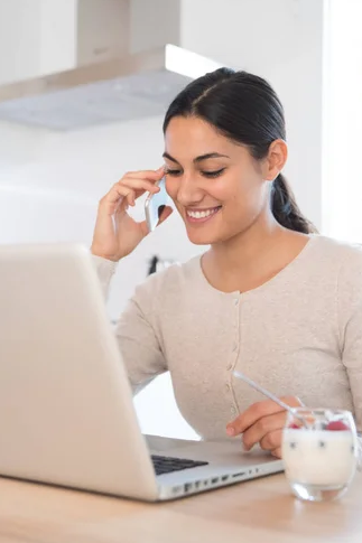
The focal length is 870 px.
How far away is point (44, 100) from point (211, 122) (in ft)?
5.41

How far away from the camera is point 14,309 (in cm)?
92

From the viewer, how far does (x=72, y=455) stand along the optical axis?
3.08 feet

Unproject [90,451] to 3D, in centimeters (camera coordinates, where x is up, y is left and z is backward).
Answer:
(-19, 9, -91)

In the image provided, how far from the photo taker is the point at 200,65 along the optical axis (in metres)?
2.77

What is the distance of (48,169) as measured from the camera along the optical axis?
365 cm

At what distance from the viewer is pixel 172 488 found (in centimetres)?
90

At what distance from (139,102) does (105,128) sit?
0.38 metres

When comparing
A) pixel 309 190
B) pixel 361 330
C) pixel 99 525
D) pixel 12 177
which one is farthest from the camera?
pixel 12 177

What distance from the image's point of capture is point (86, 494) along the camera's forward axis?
0.95 m

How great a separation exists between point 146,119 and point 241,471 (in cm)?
244

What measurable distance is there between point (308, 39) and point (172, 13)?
59cm

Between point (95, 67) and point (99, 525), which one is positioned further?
point (95, 67)

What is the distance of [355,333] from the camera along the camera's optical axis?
1.50 m

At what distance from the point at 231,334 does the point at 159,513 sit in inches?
30.5

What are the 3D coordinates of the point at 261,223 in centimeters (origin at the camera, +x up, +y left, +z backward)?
(9, -16, -170)

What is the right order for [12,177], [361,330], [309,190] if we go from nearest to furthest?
1. [361,330]
2. [309,190]
3. [12,177]

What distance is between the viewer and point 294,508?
0.89 metres

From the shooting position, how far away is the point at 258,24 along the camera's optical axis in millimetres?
2935

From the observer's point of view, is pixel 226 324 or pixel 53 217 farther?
pixel 53 217

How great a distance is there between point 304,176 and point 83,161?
1088mm

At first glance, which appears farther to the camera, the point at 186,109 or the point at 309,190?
the point at 309,190

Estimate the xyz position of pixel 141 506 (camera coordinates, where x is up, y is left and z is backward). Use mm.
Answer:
(-237, 40, -887)
